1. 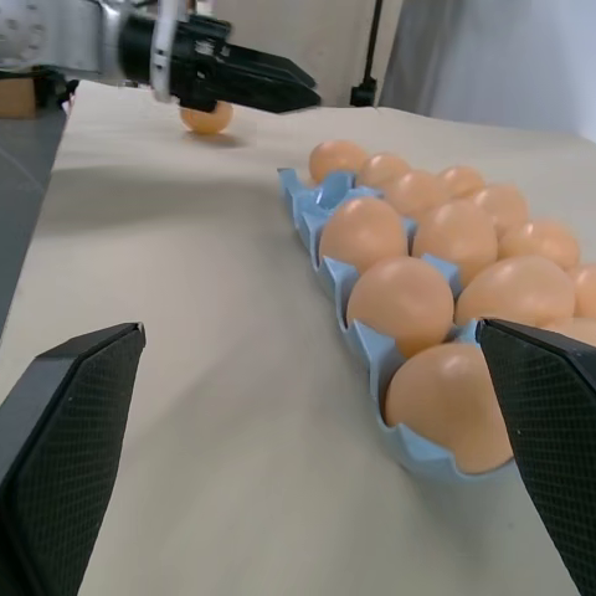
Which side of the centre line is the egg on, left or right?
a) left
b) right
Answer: b
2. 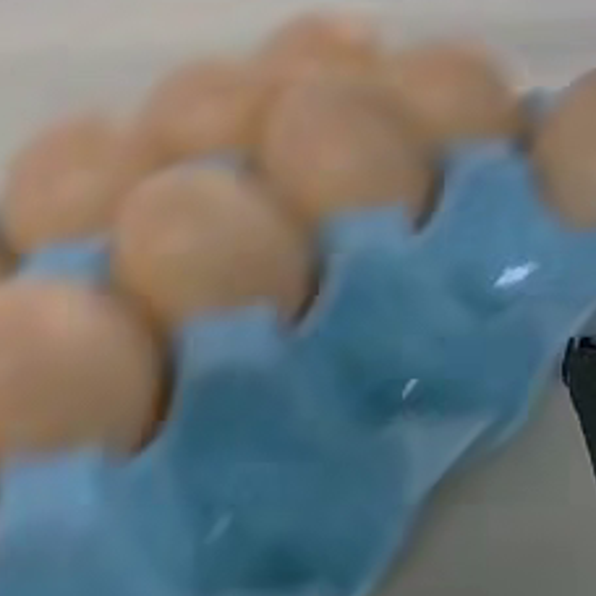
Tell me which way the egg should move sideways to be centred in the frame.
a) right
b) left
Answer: a
